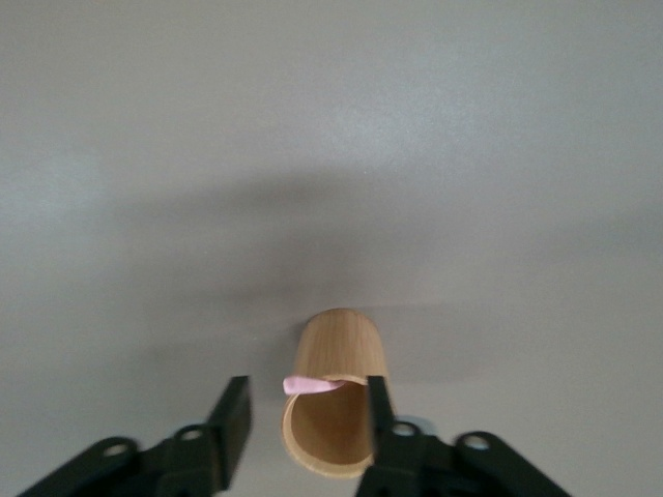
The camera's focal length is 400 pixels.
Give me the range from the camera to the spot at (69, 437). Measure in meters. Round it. I'd estimate 0.43 m.
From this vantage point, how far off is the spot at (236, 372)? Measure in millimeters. That's 404 mm.
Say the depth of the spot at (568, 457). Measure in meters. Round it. Maybe 0.42 m.
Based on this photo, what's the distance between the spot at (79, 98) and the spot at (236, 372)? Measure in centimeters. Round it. The distance is about 29 cm.
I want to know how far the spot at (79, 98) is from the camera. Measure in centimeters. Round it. Close to 35 cm.
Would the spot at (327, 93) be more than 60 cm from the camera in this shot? no
